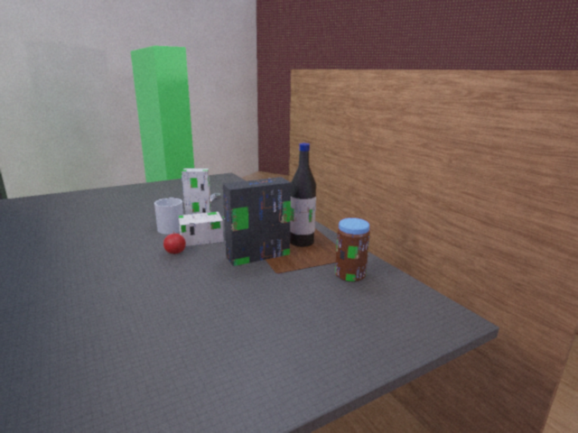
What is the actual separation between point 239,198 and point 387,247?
82.0cm

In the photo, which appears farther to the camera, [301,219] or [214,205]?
[214,205]

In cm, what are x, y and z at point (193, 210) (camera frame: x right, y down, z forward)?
(-33.6, -2.1, 134.8)

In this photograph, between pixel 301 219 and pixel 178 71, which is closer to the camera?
pixel 301 219

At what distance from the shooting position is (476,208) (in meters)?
1.191

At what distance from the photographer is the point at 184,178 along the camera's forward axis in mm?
1304

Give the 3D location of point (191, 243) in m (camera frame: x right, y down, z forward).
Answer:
(-0.293, 0.080, 1.143)

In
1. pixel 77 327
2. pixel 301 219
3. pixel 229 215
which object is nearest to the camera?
pixel 77 327

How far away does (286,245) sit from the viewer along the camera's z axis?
3.545ft

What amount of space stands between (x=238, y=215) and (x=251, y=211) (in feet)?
0.115

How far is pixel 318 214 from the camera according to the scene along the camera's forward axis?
1.987m

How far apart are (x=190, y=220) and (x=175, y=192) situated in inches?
21.53

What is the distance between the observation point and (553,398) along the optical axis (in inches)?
42.97

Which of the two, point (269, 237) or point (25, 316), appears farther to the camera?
point (269, 237)

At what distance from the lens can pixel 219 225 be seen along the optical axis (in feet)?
3.787

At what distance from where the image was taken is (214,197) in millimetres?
1536

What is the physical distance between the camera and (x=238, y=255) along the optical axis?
1.022 m

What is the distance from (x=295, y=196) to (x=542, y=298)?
2.429ft

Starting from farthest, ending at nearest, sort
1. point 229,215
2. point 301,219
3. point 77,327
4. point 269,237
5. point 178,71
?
point 178,71
point 301,219
point 269,237
point 229,215
point 77,327

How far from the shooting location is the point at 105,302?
86.0 centimetres

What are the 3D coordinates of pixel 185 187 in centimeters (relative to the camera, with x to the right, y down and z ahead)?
(-35.6, -10.1, 131.6)

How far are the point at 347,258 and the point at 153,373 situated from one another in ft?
1.630

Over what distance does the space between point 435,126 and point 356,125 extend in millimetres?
409
